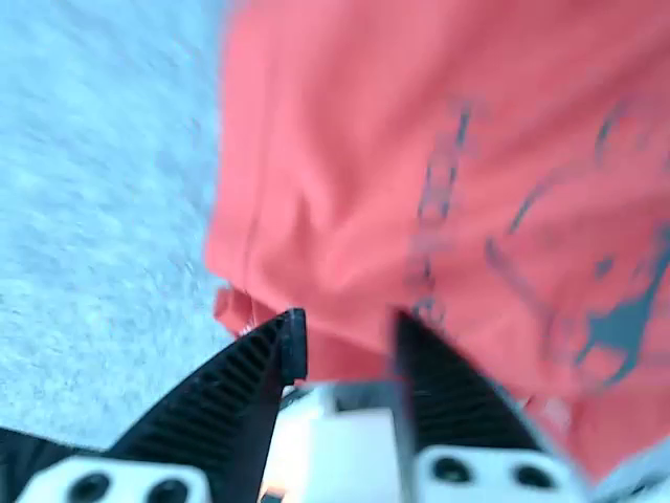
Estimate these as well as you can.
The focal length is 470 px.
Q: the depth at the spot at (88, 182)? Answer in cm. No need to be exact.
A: Approx. 21 cm.
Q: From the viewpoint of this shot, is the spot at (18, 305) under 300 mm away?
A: Yes.
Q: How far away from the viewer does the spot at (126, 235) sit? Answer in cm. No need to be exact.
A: Approx. 22 cm.
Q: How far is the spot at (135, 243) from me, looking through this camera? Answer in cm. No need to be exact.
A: Approx. 23 cm.
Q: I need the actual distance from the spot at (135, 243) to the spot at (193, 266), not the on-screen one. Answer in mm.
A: Approx. 29 mm.
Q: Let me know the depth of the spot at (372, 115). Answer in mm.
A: Approx. 195 mm.
